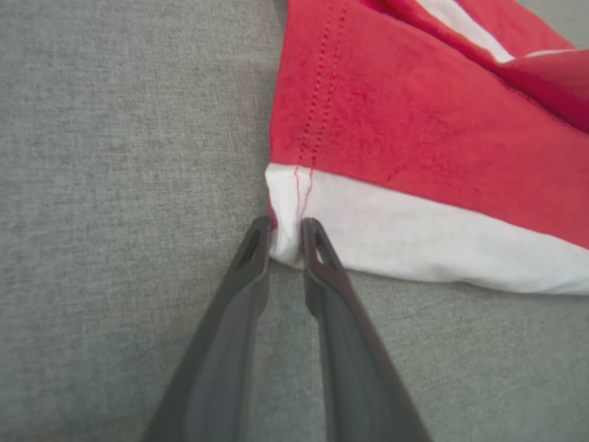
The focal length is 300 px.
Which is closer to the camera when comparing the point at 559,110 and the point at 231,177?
the point at 231,177

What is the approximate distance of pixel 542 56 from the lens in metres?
0.13

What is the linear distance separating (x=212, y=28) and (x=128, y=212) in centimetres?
8.2

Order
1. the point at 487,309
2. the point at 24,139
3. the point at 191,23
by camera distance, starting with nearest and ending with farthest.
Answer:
the point at 24,139, the point at 191,23, the point at 487,309

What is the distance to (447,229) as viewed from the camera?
11.9cm

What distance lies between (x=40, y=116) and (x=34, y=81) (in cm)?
1.3

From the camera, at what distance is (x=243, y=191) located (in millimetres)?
104

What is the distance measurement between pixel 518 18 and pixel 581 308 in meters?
0.17

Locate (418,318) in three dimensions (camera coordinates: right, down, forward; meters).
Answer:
(0.048, 0.038, 0.120)

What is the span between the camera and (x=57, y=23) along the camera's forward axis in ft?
0.31

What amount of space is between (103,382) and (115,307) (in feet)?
0.07

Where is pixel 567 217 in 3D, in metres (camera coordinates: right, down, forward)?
(0.124, -0.002, 0.138)

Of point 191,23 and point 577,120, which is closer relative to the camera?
point 191,23

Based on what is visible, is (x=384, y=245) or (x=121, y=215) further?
(x=384, y=245)

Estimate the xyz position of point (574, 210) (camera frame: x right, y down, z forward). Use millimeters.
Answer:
(129, -5, 140)

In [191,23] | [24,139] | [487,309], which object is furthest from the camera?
[487,309]

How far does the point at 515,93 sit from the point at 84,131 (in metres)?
0.18

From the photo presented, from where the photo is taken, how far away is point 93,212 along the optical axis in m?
0.09

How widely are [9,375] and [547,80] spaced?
8.75 inches

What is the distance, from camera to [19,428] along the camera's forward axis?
0.235 ft

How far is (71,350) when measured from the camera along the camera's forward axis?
0.258ft

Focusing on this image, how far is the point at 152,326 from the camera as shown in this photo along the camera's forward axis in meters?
0.09

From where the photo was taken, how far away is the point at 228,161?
10.5cm
